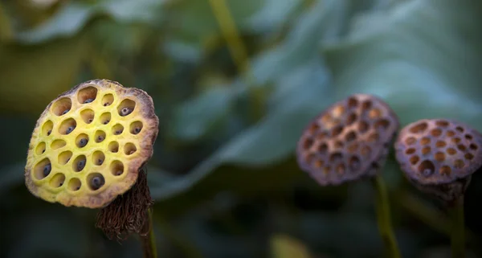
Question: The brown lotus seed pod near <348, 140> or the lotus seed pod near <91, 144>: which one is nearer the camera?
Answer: The lotus seed pod.

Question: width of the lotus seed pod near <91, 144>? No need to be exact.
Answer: 4 inches.

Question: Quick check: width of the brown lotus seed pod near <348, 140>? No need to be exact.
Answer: 4 inches.

